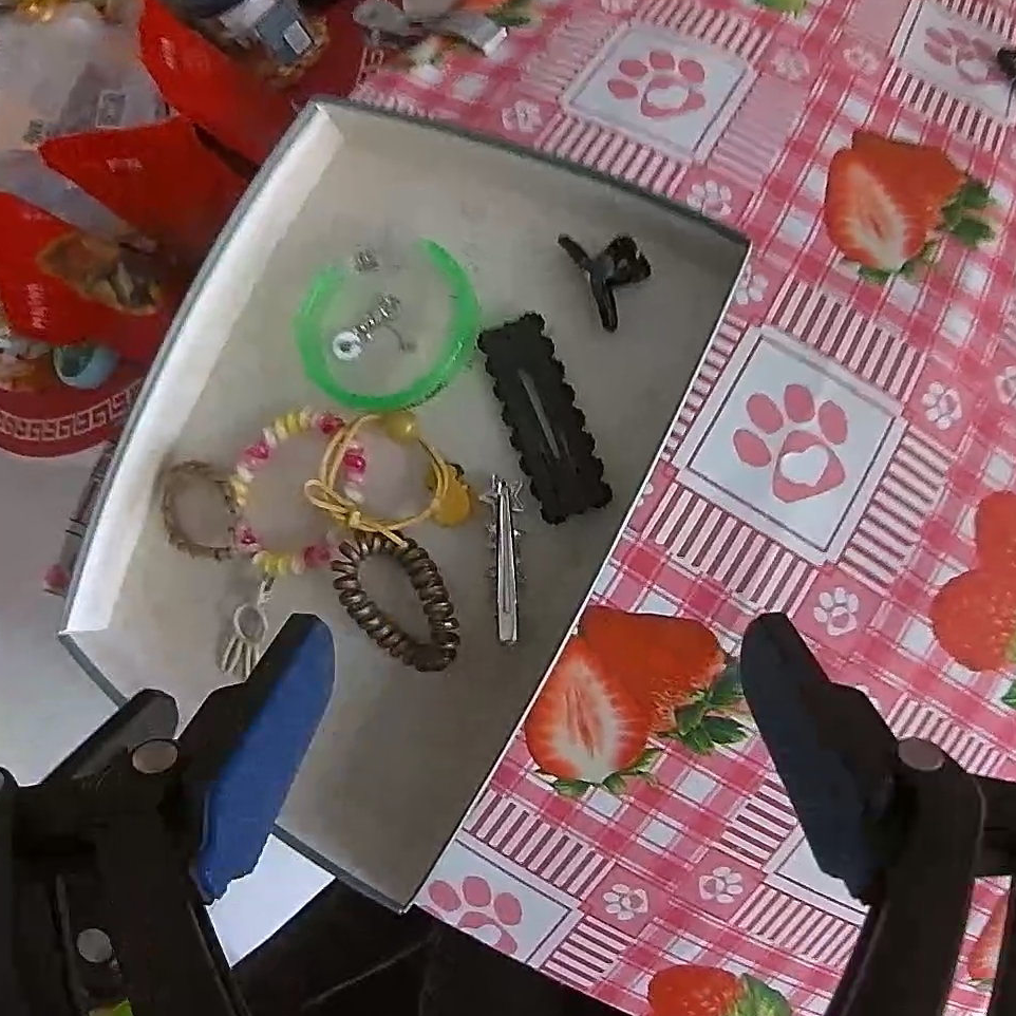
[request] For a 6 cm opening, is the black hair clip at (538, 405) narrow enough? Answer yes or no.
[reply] Yes
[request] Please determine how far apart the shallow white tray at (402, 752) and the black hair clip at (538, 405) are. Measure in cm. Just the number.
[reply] 15.1
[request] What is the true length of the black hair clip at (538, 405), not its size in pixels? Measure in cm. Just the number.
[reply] 7.9
